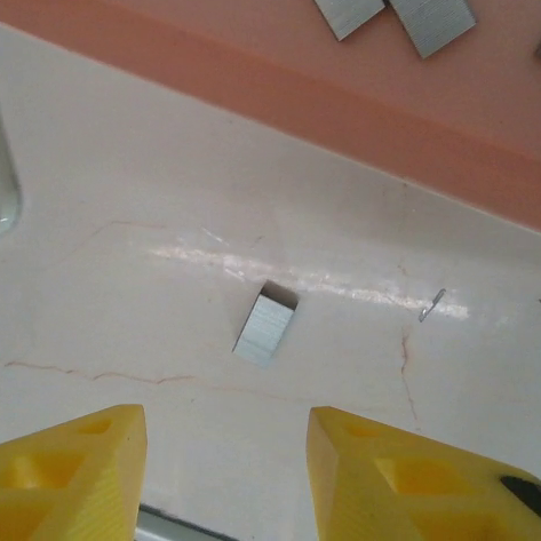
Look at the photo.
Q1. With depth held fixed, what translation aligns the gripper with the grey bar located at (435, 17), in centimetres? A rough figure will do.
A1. 5 cm to the right, then 8 cm up.

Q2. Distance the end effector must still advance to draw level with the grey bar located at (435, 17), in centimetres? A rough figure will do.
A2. 4 cm.

